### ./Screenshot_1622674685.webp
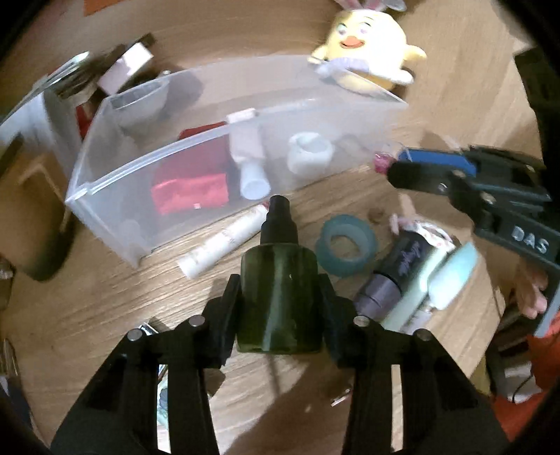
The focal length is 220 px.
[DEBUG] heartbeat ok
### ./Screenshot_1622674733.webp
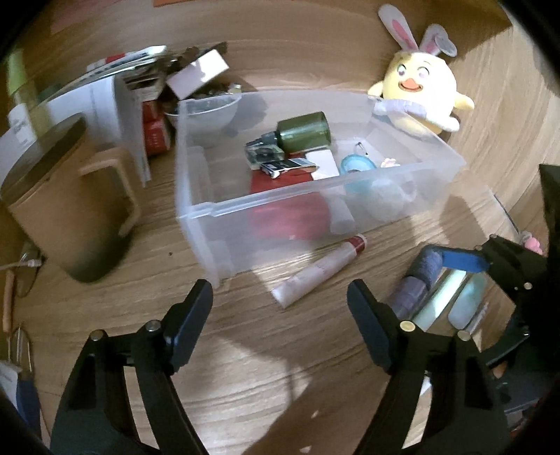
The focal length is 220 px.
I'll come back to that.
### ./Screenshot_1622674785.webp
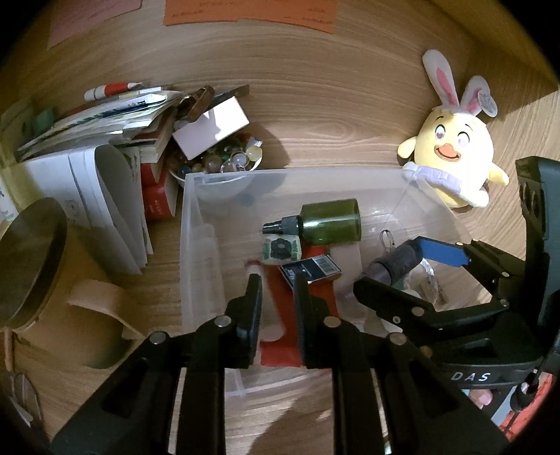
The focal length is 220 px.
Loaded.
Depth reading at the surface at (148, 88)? The z-distance from the camera to the surface at (148, 88) is 18.2 cm.
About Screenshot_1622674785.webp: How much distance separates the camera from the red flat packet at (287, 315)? The z-distance from the camera to the red flat packet at (287, 315) is 14.0 cm.
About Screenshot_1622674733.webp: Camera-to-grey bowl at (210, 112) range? From where the picture was taken, the grey bowl at (210, 112) is about 19.0 cm away.
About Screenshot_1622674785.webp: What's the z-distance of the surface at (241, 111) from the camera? The surface at (241, 111) sits 18.7 cm from the camera.
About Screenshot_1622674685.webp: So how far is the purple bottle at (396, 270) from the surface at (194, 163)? The Euclidean distance from the purple bottle at (396, 270) to the surface at (194, 163) measures 12.6 cm.
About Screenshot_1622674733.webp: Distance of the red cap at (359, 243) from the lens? The red cap at (359, 243) is at a depth of 15.7 cm.
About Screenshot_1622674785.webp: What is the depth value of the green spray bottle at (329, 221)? The distance between the camera and the green spray bottle at (329, 221) comes out to 19.0 cm.
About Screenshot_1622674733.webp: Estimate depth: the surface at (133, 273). The surface at (133, 273) sits 14.2 cm from the camera.
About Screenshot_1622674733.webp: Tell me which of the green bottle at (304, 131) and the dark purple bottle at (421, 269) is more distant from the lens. Comparing the green bottle at (304, 131) with the dark purple bottle at (421, 269), the object at greater depth is the green bottle.
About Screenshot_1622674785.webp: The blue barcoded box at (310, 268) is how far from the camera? Relative to the camera, the blue barcoded box at (310, 268) sits at a depth of 17.8 cm.
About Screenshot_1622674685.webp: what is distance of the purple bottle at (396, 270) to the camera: The purple bottle at (396, 270) sits 11.1 cm from the camera.
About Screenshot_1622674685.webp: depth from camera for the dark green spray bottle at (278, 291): Seen from the camera, the dark green spray bottle at (278, 291) lies at a depth of 9.1 cm.
